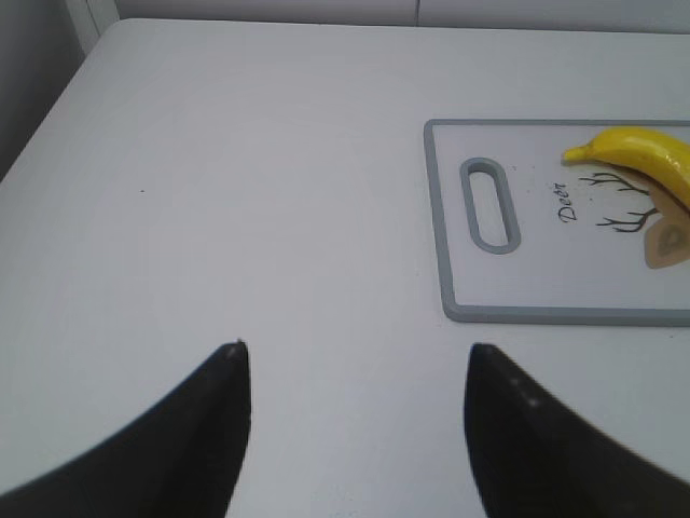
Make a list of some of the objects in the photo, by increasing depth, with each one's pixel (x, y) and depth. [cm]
white cutting board: [594, 243]; 42.1 cm
yellow banana: [661, 157]; 44.5 cm

